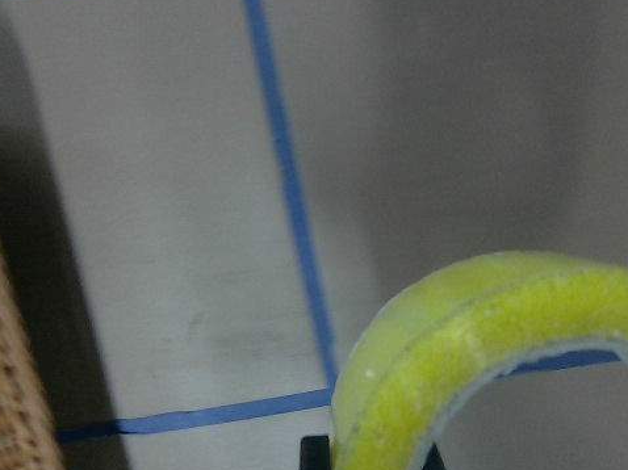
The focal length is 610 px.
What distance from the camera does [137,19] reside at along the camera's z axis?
309 mm

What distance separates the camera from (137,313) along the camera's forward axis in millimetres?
327

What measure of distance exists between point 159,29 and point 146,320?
151 mm

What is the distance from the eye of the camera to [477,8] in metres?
0.31

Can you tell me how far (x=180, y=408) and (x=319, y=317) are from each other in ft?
0.30

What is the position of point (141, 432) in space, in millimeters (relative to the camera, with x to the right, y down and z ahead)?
(-96, 110, 336)

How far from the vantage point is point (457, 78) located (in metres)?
0.31

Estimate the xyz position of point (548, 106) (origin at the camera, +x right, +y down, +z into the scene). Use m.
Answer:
(0.120, -0.065, 0.311)

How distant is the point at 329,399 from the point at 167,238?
0.12 meters

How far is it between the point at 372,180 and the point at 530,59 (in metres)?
0.10

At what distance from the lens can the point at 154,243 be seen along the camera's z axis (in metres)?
0.32

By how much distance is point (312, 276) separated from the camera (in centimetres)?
32.3

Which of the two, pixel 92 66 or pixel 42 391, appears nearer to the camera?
pixel 92 66

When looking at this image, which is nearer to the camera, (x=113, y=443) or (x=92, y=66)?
(x=92, y=66)

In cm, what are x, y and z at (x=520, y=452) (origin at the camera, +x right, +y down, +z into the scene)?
(11.5, 12.1, 33.4)

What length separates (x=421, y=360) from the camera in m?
0.12

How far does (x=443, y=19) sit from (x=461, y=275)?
0.649ft

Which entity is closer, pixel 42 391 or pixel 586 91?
pixel 586 91

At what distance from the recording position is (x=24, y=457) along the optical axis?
0.29m

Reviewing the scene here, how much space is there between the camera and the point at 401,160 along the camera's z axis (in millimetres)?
316

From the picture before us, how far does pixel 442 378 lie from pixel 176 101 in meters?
0.23
